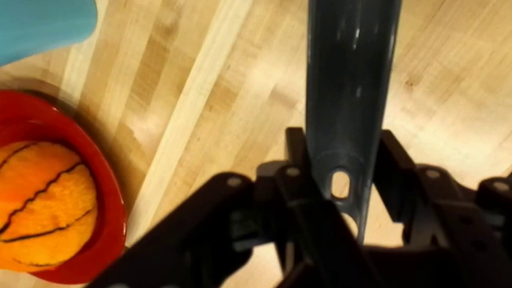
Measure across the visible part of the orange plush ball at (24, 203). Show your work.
Real size ≈ 13.2 cm
Edges: (13, 271), (35, 141)
Size in pixels = √((35 - 13)² + (271 - 141)²) = 132 px
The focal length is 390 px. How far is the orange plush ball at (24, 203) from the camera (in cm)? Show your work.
Distance from the camera = focal length · real size / size in pixels = 390 · 13.2 / 132 = 39.0 cm
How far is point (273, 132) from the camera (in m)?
0.373
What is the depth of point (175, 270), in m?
0.084
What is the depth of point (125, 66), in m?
0.403
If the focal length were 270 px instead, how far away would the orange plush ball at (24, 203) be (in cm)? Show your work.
Distance from the camera = focal length · real size / size in pixels = 270 · 13.2 / 132 = 27.0 cm
